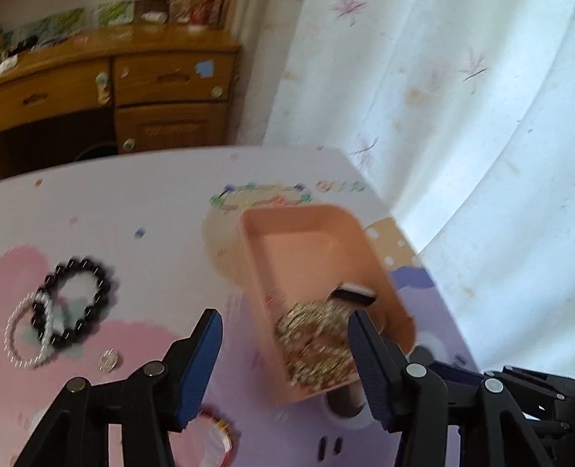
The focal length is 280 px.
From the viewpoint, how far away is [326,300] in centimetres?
27.0

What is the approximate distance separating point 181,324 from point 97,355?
83mm

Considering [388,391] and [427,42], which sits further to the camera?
[427,42]

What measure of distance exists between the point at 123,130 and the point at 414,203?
770 mm

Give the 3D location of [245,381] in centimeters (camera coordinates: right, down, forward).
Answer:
(-3.4, 12.1, 20.3)

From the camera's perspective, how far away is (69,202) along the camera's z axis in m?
0.261

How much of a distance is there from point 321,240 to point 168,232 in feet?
0.562

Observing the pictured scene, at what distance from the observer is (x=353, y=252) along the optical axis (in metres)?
0.298

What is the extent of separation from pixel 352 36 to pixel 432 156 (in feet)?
0.782

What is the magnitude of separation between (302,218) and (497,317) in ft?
0.846

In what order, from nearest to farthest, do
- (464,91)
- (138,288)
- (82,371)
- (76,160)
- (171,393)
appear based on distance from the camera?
(171,393)
(82,371)
(138,288)
(464,91)
(76,160)

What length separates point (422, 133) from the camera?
0.312 metres

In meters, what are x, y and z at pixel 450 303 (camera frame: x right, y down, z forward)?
(0.211, 0.088, 0.308)

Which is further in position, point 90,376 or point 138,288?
point 138,288

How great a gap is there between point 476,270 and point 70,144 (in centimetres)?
98.3

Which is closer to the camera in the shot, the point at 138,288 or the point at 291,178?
the point at 138,288

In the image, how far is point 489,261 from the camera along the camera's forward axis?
24.6cm

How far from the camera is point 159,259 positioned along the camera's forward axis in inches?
9.96

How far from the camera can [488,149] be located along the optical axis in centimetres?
27.7

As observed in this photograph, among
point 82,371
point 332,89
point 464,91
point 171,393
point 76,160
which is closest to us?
point 171,393

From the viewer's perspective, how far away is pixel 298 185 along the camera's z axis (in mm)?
379

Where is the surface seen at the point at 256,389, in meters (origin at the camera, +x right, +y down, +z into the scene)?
(-0.025, 0.127, 0.201)

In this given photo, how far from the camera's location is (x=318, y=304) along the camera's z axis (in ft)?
0.780
